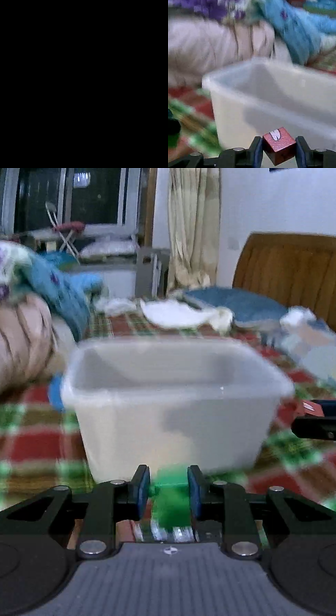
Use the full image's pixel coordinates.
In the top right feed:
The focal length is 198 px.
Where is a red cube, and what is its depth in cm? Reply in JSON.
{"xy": [280, 145], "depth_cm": 13.1}
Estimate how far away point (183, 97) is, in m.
0.543
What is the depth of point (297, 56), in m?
0.746
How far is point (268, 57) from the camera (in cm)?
66.8
